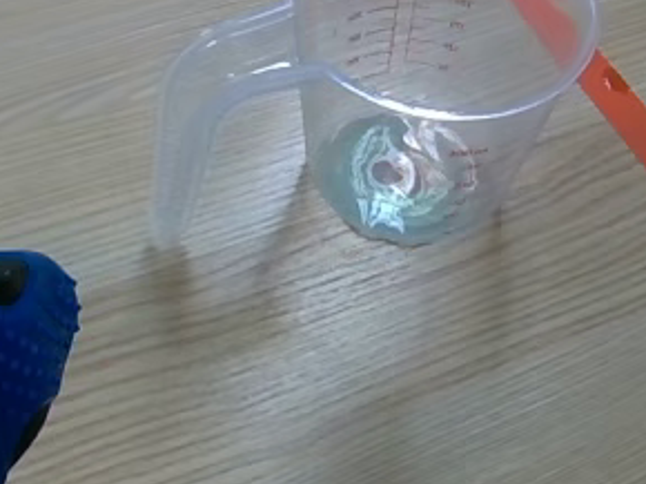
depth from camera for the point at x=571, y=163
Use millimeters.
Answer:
342 millimeters
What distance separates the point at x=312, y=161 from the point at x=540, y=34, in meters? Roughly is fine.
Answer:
0.09 meters
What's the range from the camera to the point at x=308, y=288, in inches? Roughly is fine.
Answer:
12 inches
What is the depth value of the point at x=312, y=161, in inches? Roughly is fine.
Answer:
12 inches
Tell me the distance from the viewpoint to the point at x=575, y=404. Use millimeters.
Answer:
288 millimeters
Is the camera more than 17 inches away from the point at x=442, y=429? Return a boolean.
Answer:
false
